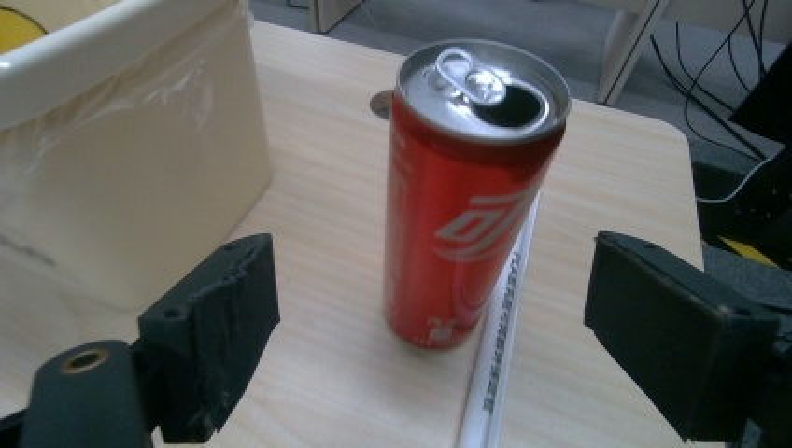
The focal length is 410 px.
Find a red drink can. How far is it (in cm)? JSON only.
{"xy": [467, 196], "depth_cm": 13.1}
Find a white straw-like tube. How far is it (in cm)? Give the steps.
Pixel: (499, 327)
Edges: (485, 319), (516, 326)
Size in the image = sqrt((516 - 485)^2 + (326 - 319)^2) = 32 px
True size ≈ 1.8 cm
Distance = focal length * true size / size in the image = 410 * 1.8 / 32 = 23.1 cm
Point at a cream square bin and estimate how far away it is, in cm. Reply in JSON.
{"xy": [113, 159], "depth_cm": 16.4}
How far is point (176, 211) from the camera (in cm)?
21.0
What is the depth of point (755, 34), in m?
1.261
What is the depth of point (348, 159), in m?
0.317
